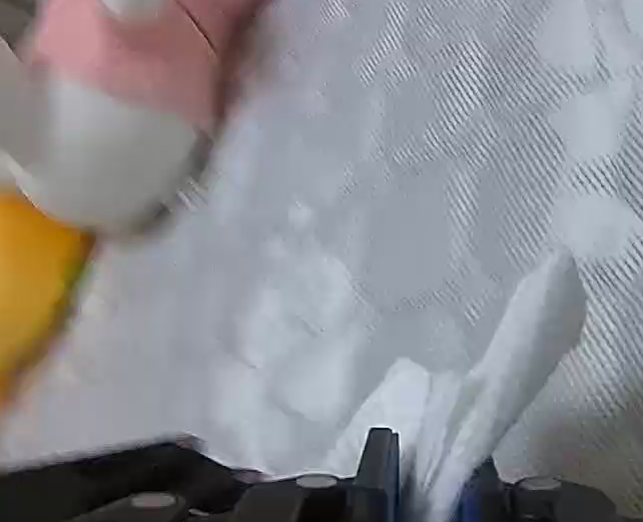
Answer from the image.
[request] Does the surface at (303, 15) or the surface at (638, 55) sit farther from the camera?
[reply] Looks like the surface at (303, 15).
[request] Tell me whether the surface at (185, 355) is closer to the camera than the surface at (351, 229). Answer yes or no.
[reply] No.
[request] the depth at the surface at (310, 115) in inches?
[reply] I'd estimate 18 inches.
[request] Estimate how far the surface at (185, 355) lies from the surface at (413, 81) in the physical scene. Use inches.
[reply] It's about 9 inches.
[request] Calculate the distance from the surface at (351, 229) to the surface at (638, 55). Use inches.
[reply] About 7 inches, straight-line.
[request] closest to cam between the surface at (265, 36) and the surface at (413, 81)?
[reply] Looks like the surface at (413, 81).
